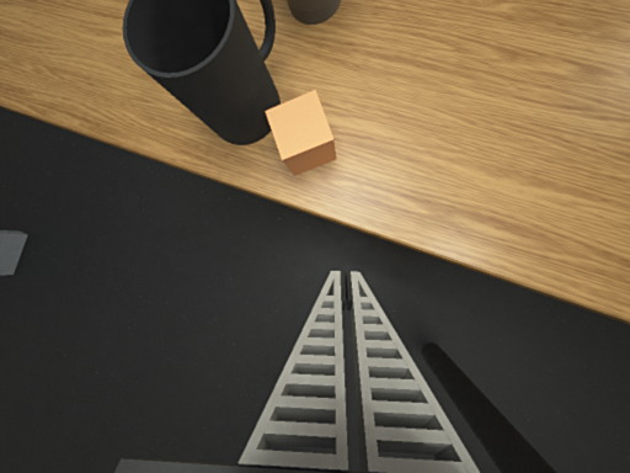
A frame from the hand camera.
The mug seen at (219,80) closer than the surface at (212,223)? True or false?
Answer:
true
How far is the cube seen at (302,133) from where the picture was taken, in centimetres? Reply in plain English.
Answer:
Looking through the camera, the cube seen at (302,133) is about 21.7 centimetres away.
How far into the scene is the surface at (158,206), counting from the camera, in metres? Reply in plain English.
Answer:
From the viewpoint of this photo, the surface at (158,206) is 1.347 metres away.
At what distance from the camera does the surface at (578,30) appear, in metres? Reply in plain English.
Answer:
The range from the camera to the surface at (578,30) is 0.235 metres.
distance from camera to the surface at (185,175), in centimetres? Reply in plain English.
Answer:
The range from the camera to the surface at (185,175) is 133.5 centimetres.
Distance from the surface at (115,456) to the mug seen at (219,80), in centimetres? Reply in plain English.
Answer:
The distance of the mug seen at (219,80) from the surface at (115,456) is about 193.8 centimetres.
